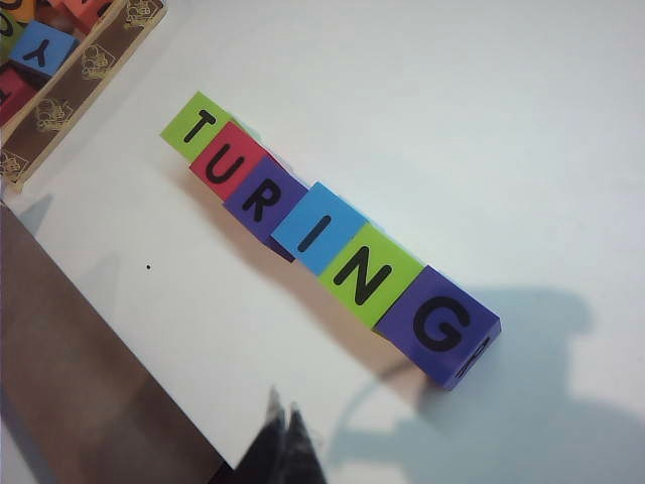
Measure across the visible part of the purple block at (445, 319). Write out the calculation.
Actual size ≈ 4.9 cm
Endpoints: (412, 359), (467, 294)
Apparent size = sqrt((467 - 412)^2 + (359 - 294)^2) = 85 px
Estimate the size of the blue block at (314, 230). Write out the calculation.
Actual size ≈ 4.9 cm
Endpoints: (294, 255), (342, 200)
Apparent size = sqrt((342 - 294)^2 + (255 - 200)^2) = 73 px
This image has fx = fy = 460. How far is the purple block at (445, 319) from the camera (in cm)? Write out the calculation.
Depth = focal length * actual size / apparent size = 460 * 4.9 / 85 = 26.5 cm
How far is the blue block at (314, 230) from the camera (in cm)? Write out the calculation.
Depth = focal length * actual size / apparent size = 460 * 4.9 / 73 = 30.9 cm
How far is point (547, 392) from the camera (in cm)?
27.7
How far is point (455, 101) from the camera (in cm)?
36.1
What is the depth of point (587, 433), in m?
0.263
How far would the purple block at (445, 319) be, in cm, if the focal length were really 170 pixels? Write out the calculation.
Depth = focal length * actual size / apparent size = 170 * 4.9 / 85 = 9.8 cm
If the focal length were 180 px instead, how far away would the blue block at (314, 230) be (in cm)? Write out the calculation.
Depth = focal length * actual size / apparent size = 180 * 4.9 / 73 = 12.1 cm
